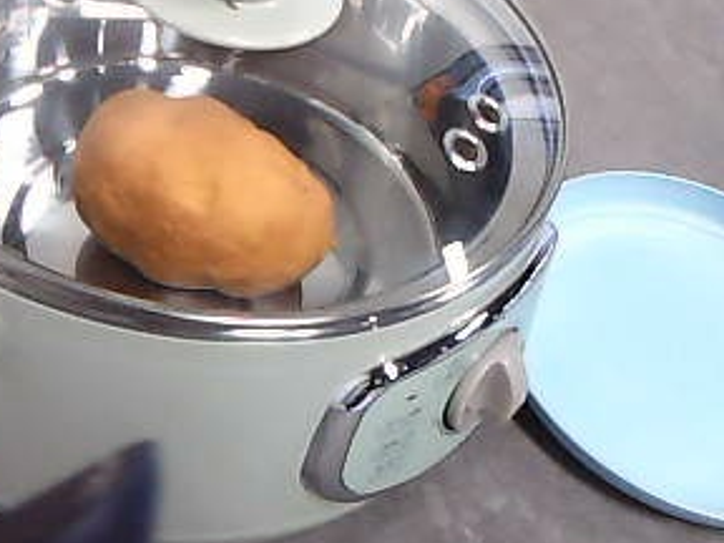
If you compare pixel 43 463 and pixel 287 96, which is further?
pixel 287 96

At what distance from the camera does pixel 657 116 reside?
643mm

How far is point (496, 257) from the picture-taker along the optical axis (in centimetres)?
35.6

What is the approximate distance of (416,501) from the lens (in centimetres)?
44.5

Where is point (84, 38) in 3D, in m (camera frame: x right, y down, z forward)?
(-0.103, -0.087, 0.442)

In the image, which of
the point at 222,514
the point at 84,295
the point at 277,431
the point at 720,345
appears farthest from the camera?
the point at 720,345

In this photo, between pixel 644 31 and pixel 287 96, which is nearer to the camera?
pixel 287 96

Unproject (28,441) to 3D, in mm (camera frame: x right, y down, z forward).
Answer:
(-96, 49, 350)

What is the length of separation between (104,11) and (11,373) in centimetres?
16.7

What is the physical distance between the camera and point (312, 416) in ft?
1.12

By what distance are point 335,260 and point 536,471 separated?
0.391 feet

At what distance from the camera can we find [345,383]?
1.103ft

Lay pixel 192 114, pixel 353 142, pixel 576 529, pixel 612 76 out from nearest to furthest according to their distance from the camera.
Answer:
pixel 192 114 < pixel 576 529 < pixel 353 142 < pixel 612 76

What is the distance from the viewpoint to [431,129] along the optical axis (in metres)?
0.45

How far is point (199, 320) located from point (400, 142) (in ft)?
0.61

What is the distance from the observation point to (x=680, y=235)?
1.862 ft

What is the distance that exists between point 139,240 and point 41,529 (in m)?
0.29

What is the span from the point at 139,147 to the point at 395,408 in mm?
125

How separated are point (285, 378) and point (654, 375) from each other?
0.766ft

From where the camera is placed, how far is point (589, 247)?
54.9 cm

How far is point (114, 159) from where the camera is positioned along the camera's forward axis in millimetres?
394

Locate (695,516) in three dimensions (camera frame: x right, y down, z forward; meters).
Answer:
(0.133, 0.099, 0.448)

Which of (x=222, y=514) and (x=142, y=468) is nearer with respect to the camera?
(x=142, y=468)
